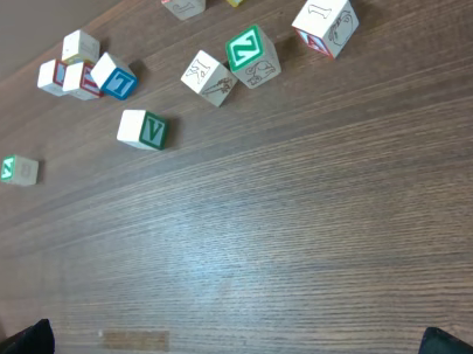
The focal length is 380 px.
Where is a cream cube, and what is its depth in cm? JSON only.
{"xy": [209, 78], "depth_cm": 30.4}
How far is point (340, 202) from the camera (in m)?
0.259
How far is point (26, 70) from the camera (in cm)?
53.3
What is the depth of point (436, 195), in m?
0.228
